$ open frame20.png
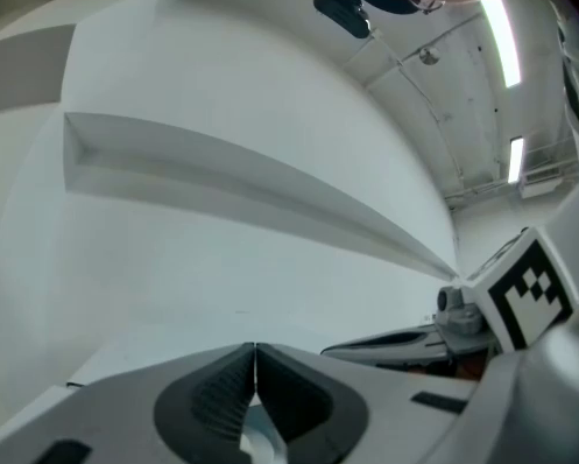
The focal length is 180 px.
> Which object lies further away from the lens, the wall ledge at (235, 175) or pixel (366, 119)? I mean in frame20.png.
Pixel (366, 119)
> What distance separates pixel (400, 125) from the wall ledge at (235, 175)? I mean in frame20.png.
2.492 m
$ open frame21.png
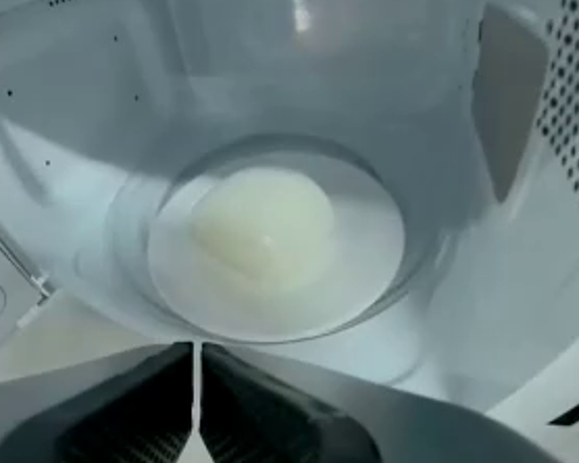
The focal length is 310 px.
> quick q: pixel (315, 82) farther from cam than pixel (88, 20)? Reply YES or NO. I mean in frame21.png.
YES
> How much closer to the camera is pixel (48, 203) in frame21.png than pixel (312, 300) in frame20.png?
0.449 m
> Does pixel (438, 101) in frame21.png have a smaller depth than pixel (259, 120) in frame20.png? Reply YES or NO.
YES
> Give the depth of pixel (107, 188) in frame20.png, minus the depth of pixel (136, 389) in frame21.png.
0.262 m
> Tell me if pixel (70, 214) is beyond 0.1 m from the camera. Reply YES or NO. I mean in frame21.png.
YES
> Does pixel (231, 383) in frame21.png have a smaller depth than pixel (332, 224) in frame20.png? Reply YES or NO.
YES
